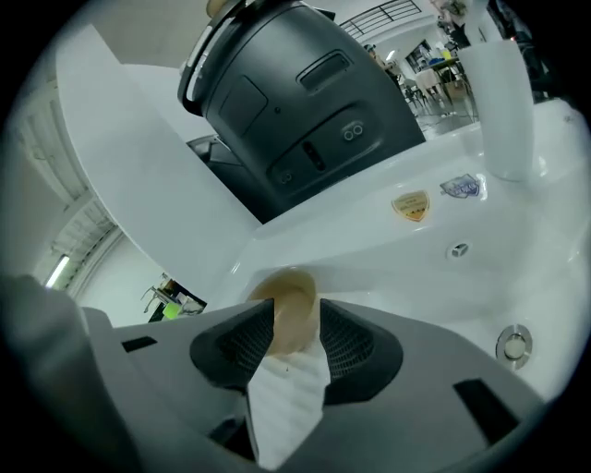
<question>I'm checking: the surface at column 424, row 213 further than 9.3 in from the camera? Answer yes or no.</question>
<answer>No</answer>
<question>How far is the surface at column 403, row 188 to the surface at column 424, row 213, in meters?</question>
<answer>0.041 m</answer>
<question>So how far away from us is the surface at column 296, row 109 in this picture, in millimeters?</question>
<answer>273 mm</answer>
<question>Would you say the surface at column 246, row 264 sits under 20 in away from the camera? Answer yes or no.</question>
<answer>Yes</answer>
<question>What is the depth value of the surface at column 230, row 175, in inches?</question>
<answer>26.7 in</answer>
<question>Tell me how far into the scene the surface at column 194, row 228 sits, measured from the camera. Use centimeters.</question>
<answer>25.0 cm</answer>
